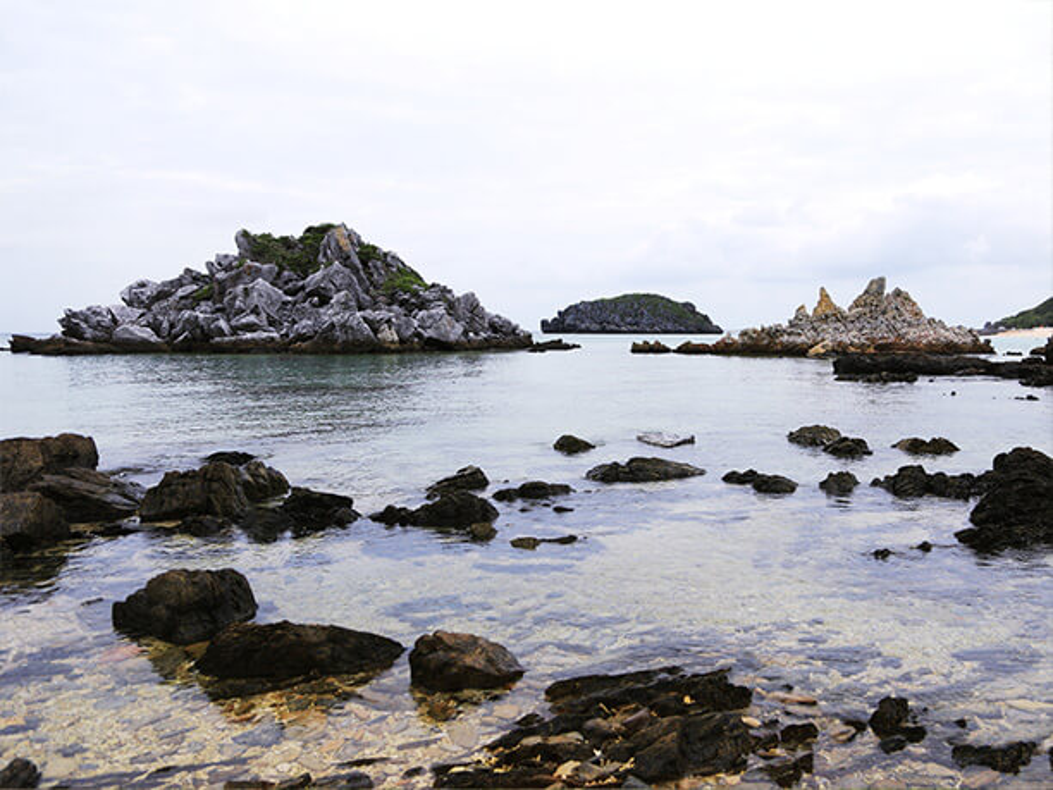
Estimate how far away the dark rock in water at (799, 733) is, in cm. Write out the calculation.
Endpoints: (779, 737), (819, 733)
True size ≈ 38.7 cm
Apparent size = √((819 − 779)² + (737 − 733)²) = 40 px
Focal length ≈ 710 px
Depth = focal length × true size / apparent size = 710 × 38.7 / 40 = 686.9 cm
